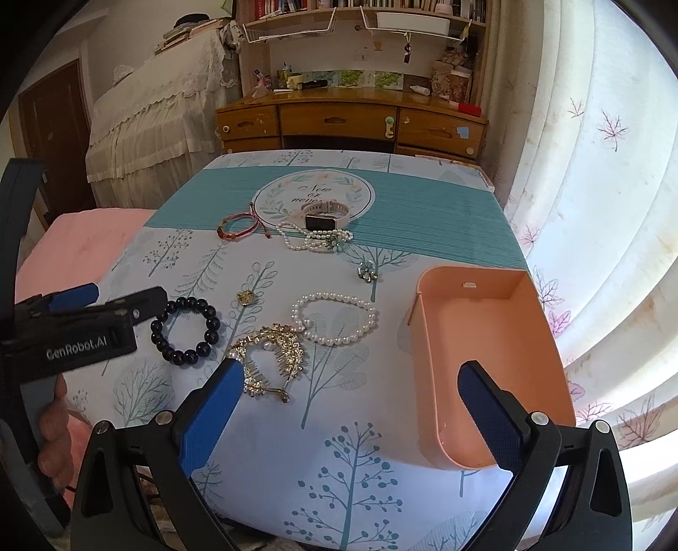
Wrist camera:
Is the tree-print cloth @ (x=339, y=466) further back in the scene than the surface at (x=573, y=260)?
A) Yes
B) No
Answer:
B
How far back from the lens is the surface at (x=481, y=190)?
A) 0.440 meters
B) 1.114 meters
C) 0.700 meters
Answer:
A
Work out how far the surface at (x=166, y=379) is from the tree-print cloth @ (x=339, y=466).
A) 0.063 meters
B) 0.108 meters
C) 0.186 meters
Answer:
C
